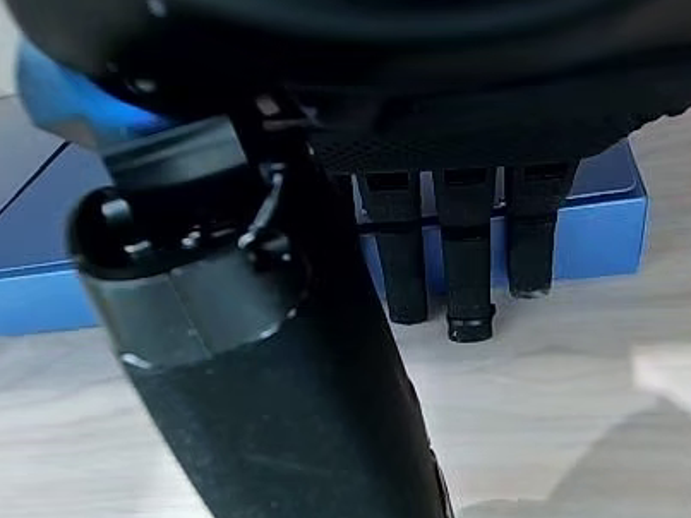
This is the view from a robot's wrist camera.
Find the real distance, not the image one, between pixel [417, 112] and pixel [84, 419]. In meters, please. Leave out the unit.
0.196

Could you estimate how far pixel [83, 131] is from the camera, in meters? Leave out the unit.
0.061

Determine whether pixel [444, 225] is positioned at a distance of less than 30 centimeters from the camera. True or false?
true

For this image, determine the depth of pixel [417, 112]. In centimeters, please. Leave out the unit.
6.2

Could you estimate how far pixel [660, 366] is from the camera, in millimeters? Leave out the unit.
141

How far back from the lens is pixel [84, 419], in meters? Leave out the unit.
0.207

